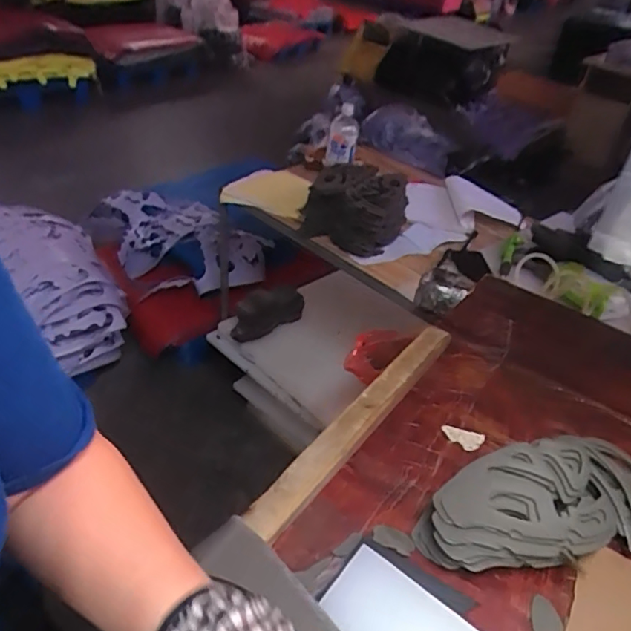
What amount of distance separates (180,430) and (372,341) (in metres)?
0.721

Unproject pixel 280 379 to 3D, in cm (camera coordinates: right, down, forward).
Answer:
(-10.0, 18.2, 151.3)

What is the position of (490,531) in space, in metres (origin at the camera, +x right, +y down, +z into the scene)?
(0.151, 0.186, 0.461)

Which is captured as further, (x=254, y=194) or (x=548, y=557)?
(x=254, y=194)

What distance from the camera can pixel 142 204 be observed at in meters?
1.838

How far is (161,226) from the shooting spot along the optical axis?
1790 millimetres

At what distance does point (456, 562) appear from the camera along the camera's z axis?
1.487 feet

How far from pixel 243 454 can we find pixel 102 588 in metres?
1.203

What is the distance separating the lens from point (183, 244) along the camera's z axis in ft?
5.707

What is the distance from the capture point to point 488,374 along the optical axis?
0.679 metres

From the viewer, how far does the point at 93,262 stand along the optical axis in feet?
5.053

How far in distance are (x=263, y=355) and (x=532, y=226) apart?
0.811m

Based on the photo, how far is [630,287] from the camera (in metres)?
1.124

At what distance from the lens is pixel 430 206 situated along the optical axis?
141.8 centimetres

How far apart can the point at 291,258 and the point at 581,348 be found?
113.4cm

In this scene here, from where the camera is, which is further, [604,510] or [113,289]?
[113,289]

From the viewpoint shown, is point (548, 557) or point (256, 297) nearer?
point (548, 557)

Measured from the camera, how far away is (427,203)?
1.411 meters

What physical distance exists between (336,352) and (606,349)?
3.076 ft

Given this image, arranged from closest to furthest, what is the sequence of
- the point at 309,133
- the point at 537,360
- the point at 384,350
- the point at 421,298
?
the point at 537,360, the point at 421,298, the point at 384,350, the point at 309,133

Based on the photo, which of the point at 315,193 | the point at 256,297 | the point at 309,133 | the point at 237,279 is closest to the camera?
the point at 315,193

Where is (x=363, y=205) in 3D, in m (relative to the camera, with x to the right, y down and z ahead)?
(0.106, -0.245, 1.188)

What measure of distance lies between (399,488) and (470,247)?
92.6cm
